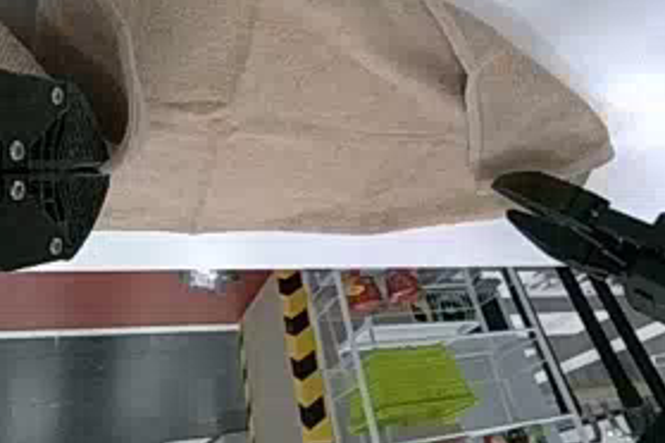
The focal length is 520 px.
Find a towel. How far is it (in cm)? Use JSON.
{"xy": [320, 105], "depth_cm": 40.4}
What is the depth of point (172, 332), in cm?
298.4
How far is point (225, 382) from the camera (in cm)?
396.1
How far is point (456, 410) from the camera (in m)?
1.601
